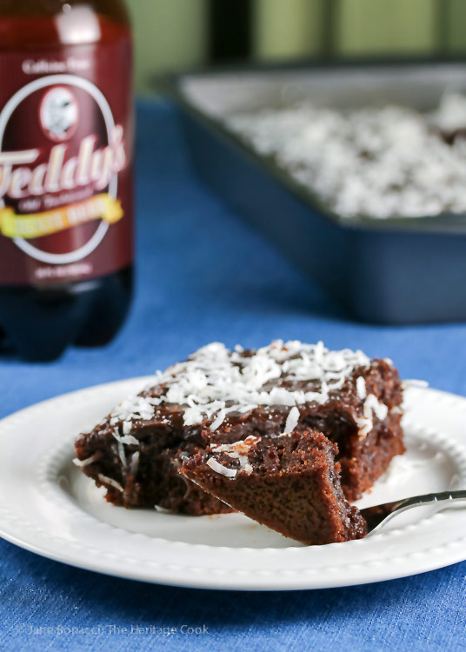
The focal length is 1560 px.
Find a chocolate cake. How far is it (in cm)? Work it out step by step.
Position in the image: (245, 413)
Edges: (76, 449), (399, 389)
Span in pixels = sqrt((399 - 76)**2 + (449 - 389)**2) = 329 px
Actual span ~ 9.5 cm
Depth = focal length * actual span / span in pixels = 1560 * 9.5 / 329 = 45.0 cm
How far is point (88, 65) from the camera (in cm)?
55.4
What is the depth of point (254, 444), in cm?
42.5
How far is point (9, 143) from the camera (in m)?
0.554
